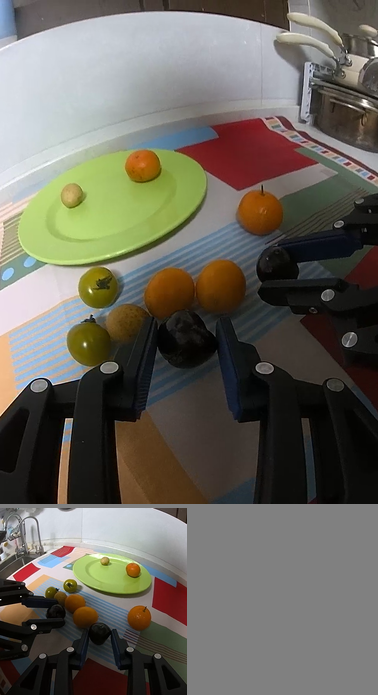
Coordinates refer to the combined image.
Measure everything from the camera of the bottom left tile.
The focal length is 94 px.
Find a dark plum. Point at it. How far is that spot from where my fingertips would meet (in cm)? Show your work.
Where the fingertips would meet: pixel (100, 632), depth ≈ 12.9 cm
Dark plum: pixel (99, 633), depth ≈ 10.6 cm
Forward = object depth - fingertip depth = 10.6 - 12.9 = -2.3 cm
Right of the fingertips ≈ -0.1 cm
Down from the fingertips ≈ -0.5 cm
Distance = √(forward² + right² + down²) = √((-2.3)² + (-0.1)² + (-0.5)²) = 2.4 cm
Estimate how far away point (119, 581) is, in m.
0.224
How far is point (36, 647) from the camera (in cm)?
11.4
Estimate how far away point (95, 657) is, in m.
0.118
